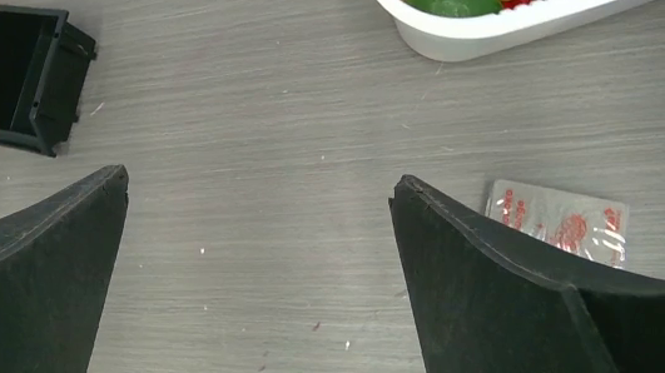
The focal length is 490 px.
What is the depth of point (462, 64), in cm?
52.8
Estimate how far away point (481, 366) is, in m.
0.088
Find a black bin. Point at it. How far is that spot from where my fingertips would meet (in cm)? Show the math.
Where the fingertips would meet: pixel (256, 181), depth ≈ 14.9 cm
Black bin: pixel (11, 113), depth ≈ 68.1 cm
Forward = object depth - fingertip depth = 68.1 - 14.9 = 53.2 cm
Right of the fingertips ≈ -35.2 cm
Down from the fingertips ≈ -3.1 cm
Total distance = sqrt(forward^2 + right^2 + down^2) = sqrt(53.2^2 + (-35.2)^2 + (-3.1)^2) = 63.9 cm
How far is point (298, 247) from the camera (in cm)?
53.1
